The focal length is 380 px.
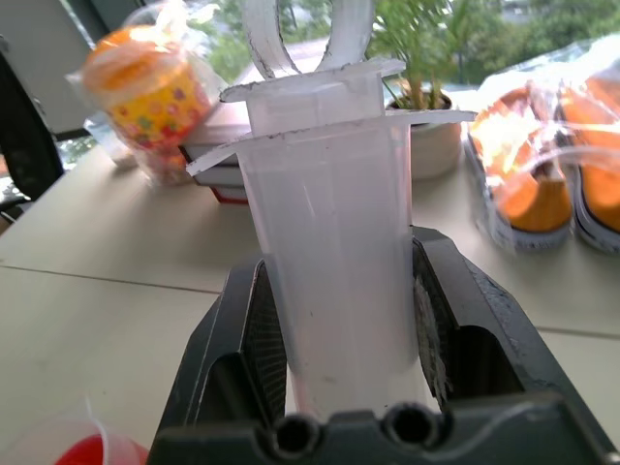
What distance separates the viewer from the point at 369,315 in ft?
0.270

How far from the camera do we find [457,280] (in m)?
0.069

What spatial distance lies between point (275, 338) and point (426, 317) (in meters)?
0.032

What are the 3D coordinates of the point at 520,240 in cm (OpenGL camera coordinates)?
(17.5, -0.7, -30.9)

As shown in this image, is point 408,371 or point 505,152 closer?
point 408,371

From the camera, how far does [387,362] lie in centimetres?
8.7

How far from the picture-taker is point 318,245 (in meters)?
0.077

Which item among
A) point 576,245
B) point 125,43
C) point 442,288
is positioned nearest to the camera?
point 442,288

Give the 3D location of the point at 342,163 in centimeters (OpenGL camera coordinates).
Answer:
(0.7, 1.3, -7.1)

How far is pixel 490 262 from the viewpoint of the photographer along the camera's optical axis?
32.4 centimetres

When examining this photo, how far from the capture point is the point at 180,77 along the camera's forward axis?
490 millimetres

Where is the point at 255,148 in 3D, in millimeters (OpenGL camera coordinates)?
(-9, 16, -72)

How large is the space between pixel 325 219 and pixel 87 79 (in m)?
0.541

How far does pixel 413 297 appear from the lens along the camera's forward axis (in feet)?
0.279

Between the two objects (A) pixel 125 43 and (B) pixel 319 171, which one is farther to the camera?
(A) pixel 125 43

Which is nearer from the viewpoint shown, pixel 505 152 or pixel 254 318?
pixel 254 318

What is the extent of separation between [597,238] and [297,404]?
29.7 centimetres

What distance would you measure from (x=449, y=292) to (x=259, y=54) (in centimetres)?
6.1

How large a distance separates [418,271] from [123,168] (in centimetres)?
66.0

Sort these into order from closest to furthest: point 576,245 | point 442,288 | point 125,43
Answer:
point 442,288 < point 576,245 < point 125,43

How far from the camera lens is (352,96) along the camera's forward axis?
6.9 cm

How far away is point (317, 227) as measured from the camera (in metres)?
0.075
